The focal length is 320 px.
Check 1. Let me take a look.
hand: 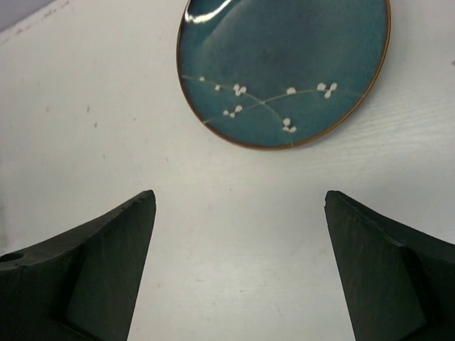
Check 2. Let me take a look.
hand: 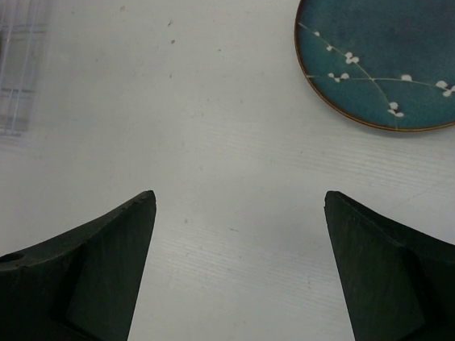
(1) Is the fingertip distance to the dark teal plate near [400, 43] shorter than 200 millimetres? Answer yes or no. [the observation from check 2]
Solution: No
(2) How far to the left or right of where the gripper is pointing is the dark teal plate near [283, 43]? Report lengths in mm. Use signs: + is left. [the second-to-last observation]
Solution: -45
